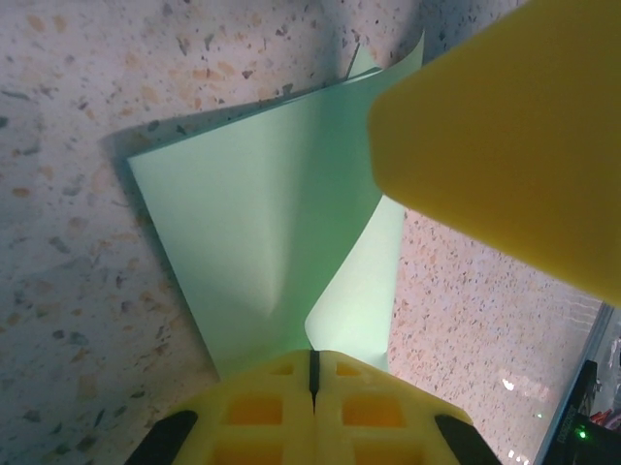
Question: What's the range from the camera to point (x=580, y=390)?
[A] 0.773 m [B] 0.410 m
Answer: B

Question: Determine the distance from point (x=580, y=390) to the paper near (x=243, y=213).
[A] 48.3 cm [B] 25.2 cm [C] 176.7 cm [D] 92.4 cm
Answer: A

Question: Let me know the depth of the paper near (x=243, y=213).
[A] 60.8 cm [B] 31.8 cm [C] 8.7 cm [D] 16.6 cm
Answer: C

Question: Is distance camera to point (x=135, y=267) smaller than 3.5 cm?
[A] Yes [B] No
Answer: B

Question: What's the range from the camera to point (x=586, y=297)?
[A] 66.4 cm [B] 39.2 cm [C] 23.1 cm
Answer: B

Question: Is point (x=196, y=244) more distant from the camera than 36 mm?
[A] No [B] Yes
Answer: B

